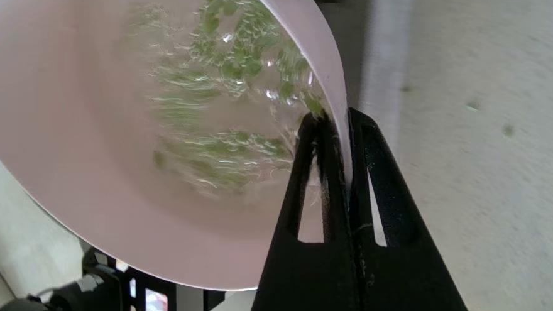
<question>Guess how far the pink bowl at pixel (54,132) is from the lens. Measure in centimeters. Roughly is fine.</question>
<answer>About 20 centimeters.</answer>
<question>The spot at pixel (119,88) is how far from the camera (centimeters)? Roughly is fine.</question>
<answer>About 21 centimeters.</answer>
<question>what's the real distance the spot at pixel (426,182) to the pink bowl at pixel (54,132)
Measure in centimeters. Roughly is fine.</question>
<answer>About 28 centimeters.</answer>
<question>Given 70 centimeters, is the spot at pixel (490,25) nearer the camera than that?</question>
<answer>Yes.</answer>
<question>How far is the spot at pixel (550,80) away from the spot at pixel (428,12) (centimeters)? Roughly is fine.</question>
<answer>About 10 centimeters.</answer>
<question>From the camera, how far is the spot at pixel (21,98) (centimeters)? Roughly is fine.</question>
<answer>About 19 centimeters.</answer>
